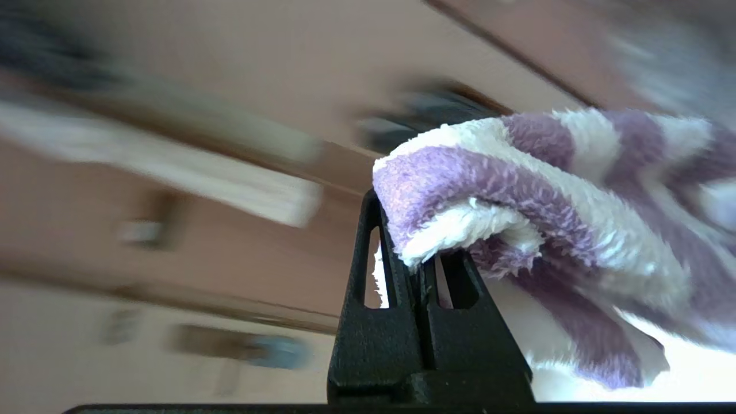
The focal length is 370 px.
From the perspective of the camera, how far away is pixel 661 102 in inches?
16.30
